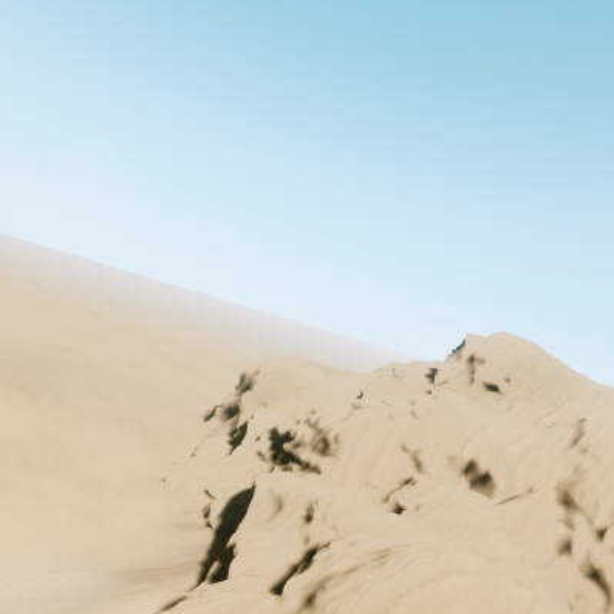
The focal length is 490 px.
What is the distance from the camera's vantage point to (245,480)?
163 ft

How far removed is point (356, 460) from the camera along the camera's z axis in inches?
1657

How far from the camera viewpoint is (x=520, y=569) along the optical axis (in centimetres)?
3187

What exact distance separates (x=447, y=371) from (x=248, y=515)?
91.8 feet

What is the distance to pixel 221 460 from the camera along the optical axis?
51672 mm

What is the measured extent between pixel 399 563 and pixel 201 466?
32.9 metres

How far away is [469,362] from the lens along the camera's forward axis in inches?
2152

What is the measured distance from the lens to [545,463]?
130ft

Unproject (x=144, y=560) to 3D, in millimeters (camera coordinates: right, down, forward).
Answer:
(-12300, 19303, 34954)

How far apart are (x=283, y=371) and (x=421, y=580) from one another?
164 ft

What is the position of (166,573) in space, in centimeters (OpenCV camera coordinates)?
(-1005, 1906, 3310)

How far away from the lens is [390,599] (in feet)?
71.3

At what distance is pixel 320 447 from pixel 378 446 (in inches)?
204

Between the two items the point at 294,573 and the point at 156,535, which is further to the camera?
the point at 156,535

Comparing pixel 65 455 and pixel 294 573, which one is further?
pixel 65 455

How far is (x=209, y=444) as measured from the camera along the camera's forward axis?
60.7m

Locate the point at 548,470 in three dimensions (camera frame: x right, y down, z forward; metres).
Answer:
(17.76, 12.62, 39.86)

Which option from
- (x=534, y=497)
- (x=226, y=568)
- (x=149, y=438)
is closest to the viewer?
(x=226, y=568)

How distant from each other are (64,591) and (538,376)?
143 ft

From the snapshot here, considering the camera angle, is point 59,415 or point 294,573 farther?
point 59,415

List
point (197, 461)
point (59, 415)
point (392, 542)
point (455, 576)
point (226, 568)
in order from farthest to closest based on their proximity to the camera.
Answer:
point (197, 461), point (59, 415), point (226, 568), point (392, 542), point (455, 576)

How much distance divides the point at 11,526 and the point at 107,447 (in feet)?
58.8

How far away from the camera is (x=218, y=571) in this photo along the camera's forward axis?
31.3m
